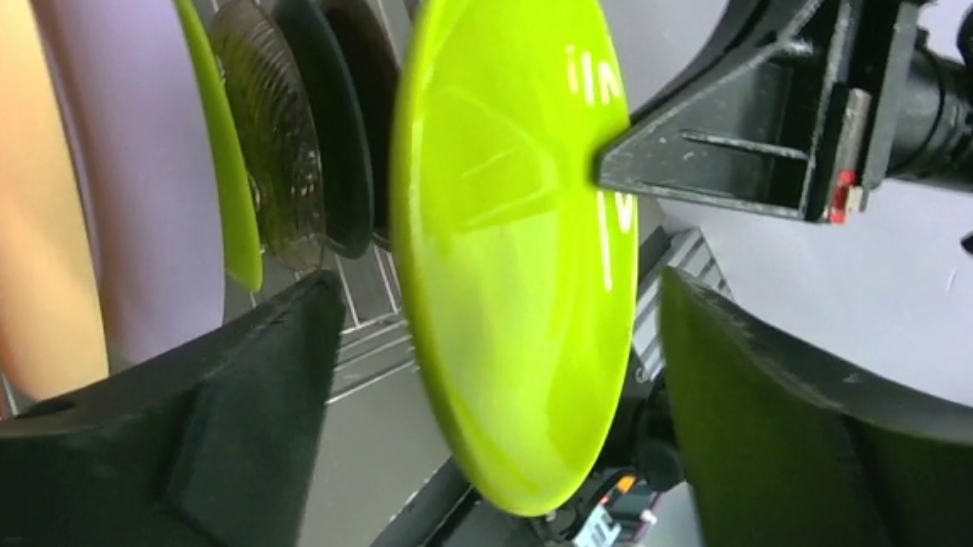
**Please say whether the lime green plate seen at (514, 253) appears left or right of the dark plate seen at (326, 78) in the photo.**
right

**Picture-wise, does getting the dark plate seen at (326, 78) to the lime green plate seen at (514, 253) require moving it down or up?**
down

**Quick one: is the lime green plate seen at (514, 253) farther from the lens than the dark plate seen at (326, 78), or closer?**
closer

